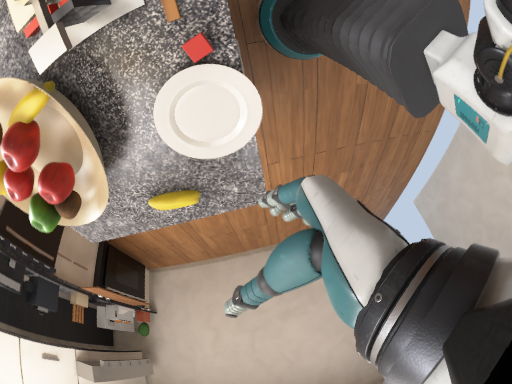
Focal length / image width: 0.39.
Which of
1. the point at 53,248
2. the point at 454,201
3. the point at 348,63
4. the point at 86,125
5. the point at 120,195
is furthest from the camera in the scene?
the point at 454,201

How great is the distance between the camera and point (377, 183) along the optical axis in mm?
2783

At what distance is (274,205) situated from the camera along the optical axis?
0.197 meters

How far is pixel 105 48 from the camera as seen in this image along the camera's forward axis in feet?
0.955

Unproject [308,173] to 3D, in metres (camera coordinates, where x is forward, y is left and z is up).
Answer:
(2.265, -0.608, 0.214)

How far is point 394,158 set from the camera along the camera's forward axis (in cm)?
237.2

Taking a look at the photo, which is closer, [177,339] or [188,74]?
[188,74]

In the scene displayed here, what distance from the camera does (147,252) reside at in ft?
10.003

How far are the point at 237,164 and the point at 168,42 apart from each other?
448mm

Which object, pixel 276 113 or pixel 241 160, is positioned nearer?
pixel 241 160

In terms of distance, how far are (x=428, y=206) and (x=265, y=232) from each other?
3.704 meters

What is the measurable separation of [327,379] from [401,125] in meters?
3.836

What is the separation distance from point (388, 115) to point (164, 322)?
4.760 metres

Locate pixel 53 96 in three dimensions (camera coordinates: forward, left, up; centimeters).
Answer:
(23.2, 42.8, 20.2)

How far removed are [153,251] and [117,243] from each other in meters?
0.654

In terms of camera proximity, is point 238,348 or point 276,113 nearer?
point 276,113

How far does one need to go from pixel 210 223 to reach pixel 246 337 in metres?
2.036

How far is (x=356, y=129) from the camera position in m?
1.858

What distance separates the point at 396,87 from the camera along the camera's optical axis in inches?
14.43

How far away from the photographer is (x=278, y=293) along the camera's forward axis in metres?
0.116

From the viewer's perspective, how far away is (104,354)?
1690 mm

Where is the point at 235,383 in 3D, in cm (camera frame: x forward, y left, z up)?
(221.2, 33.6, -313.4)

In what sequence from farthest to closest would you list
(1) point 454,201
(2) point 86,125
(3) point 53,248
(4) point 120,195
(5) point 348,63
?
(1) point 454,201 → (3) point 53,248 → (4) point 120,195 → (5) point 348,63 → (2) point 86,125
